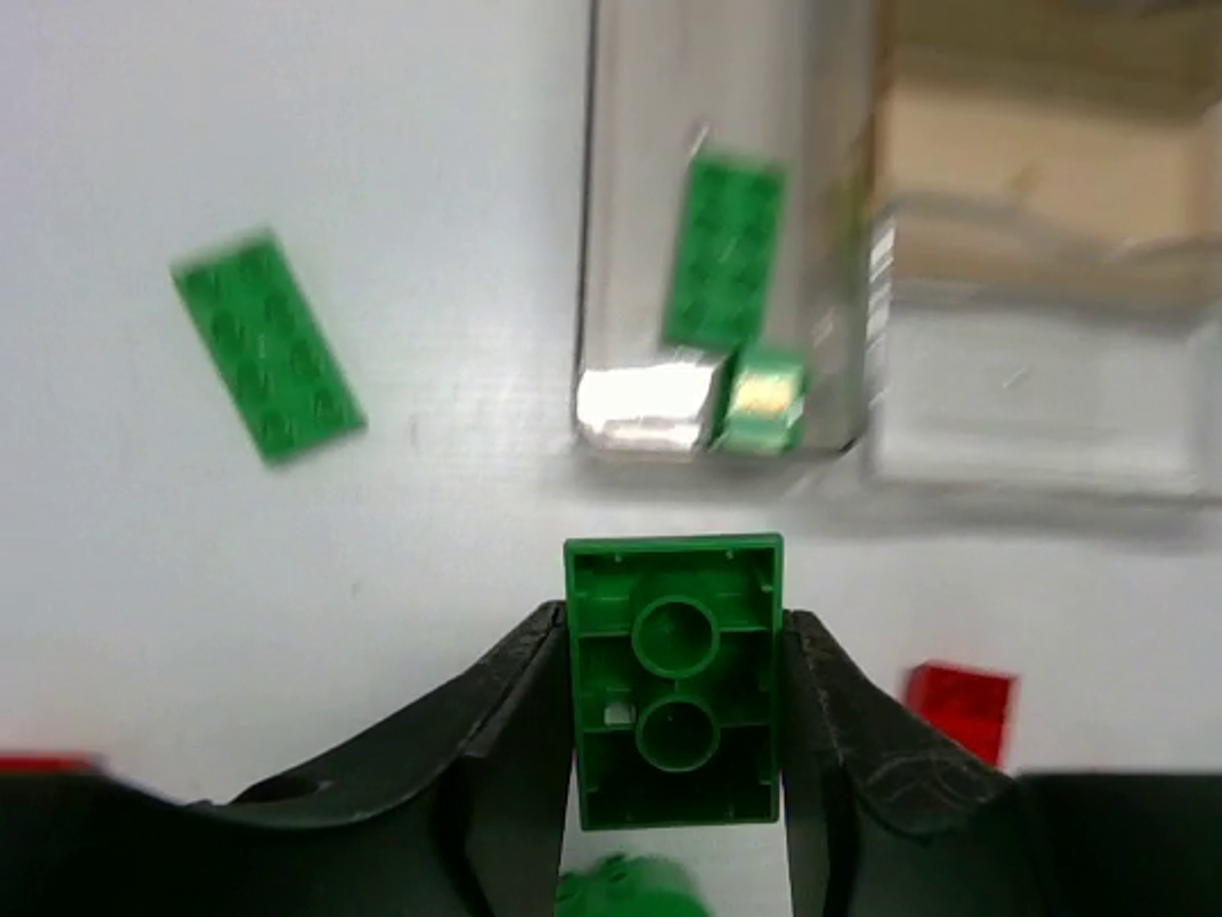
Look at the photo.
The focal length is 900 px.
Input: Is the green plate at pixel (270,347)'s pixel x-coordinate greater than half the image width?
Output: No.
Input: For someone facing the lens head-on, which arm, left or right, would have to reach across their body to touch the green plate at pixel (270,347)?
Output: Left.
